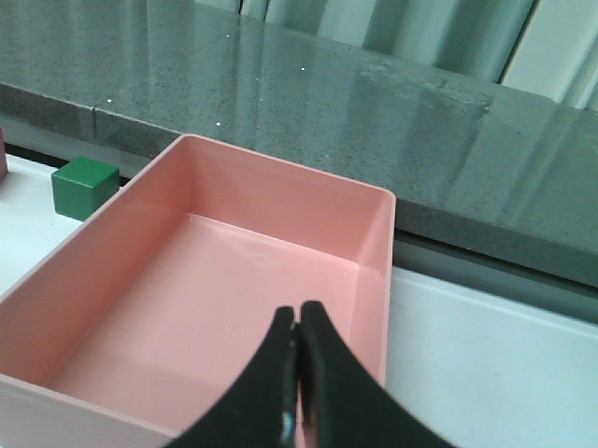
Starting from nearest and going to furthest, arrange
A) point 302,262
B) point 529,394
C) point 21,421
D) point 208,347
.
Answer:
point 21,421
point 208,347
point 529,394
point 302,262

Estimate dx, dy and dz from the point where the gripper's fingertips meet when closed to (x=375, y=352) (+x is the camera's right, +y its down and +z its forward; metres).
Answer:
(0.052, 0.068, 0.214)

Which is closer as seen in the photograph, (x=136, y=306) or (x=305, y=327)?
(x=305, y=327)

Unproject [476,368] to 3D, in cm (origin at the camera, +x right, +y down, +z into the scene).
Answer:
(16.9, 15.0, 44.8)

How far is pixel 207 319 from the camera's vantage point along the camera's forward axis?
1.383 feet

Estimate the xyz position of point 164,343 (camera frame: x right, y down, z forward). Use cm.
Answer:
(-11.7, 11.0, 39.1)

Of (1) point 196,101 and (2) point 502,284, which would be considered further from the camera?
(1) point 196,101

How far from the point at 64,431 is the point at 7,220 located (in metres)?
0.310

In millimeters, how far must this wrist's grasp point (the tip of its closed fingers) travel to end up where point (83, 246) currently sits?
288

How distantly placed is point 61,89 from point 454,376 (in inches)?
21.00

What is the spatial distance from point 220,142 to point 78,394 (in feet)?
0.895

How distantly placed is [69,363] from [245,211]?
23.9cm

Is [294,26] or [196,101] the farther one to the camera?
[294,26]

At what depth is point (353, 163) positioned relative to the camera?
0.548 m

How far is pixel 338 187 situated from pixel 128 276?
0.753ft

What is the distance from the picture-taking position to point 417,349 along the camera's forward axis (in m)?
0.453

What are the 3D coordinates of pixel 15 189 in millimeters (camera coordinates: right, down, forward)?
(-329, -29, 529)

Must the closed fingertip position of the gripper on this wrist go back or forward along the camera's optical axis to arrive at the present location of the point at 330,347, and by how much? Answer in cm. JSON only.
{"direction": "back", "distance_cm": 2.7}

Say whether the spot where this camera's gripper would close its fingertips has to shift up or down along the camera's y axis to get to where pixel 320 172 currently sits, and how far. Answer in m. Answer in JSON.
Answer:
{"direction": "up", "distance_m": 0.077}

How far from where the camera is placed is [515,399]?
1.396 ft

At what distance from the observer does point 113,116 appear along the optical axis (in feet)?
1.704

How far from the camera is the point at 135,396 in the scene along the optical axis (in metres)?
0.348

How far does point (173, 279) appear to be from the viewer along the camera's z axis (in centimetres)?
45.6

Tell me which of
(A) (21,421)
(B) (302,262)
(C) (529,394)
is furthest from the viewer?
(B) (302,262)

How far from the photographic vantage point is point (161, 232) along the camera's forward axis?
0.491 meters

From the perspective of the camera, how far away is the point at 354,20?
1003mm

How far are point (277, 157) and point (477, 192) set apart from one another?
24.4 centimetres
